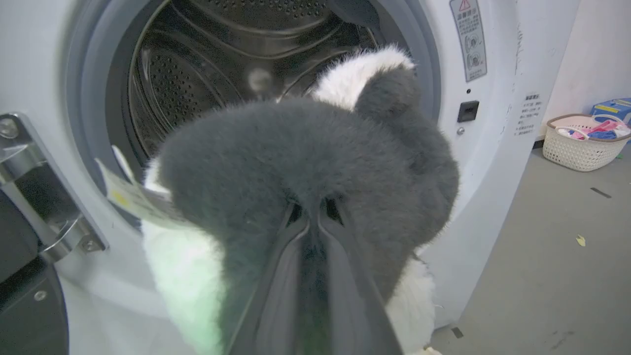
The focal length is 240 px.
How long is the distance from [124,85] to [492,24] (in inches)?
13.87

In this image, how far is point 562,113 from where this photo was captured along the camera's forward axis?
1028mm

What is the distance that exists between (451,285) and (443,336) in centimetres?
18.9

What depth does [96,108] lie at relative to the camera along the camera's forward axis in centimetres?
17.9

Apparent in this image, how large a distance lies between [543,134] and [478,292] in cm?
90.7

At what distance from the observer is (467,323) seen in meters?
0.509

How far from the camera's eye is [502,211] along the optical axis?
0.330 meters

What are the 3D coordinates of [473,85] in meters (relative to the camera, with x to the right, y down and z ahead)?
(0.168, -0.090, 0.247)

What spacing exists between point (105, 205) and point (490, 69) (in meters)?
0.402

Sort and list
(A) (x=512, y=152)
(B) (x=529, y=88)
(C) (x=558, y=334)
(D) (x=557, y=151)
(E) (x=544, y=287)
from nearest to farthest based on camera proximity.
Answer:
(B) (x=529, y=88) < (A) (x=512, y=152) < (C) (x=558, y=334) < (E) (x=544, y=287) < (D) (x=557, y=151)

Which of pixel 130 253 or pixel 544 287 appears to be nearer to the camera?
pixel 130 253

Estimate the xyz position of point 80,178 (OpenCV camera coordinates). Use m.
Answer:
(-0.201, 0.006, 0.200)

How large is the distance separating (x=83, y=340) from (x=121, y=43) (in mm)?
335

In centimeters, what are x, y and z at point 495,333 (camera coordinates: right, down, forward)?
(38.3, 34.1, 48.5)

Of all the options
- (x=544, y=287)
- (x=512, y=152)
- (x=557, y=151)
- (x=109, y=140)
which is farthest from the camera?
(x=557, y=151)

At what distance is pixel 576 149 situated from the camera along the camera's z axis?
2.902ft

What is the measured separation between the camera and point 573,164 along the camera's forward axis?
918mm

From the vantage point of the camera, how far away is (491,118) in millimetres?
265

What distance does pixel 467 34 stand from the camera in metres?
0.219

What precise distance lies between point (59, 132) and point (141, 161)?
7.9 centimetres

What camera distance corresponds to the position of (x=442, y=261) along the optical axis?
0.353 meters

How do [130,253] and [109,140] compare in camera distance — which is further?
[130,253]

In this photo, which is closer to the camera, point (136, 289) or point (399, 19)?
point (399, 19)
